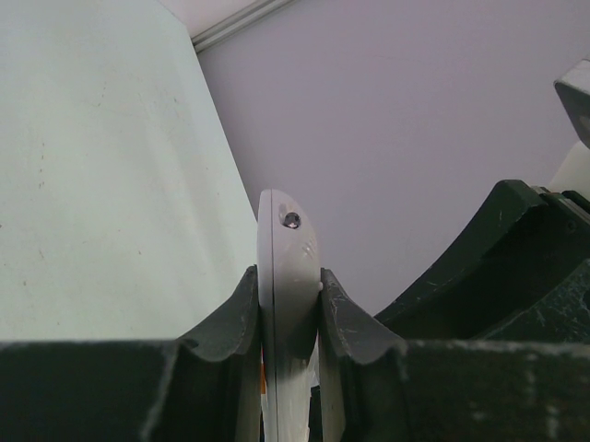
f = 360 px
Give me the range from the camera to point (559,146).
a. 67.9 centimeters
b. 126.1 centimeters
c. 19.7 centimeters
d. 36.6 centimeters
a
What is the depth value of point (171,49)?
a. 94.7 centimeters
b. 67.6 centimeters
b
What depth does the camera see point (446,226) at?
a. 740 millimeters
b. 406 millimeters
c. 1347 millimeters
a
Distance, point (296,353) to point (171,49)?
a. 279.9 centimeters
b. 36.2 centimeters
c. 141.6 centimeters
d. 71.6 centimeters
d
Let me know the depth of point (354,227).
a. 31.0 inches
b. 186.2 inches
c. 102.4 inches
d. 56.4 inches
a
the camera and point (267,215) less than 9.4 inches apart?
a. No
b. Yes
b
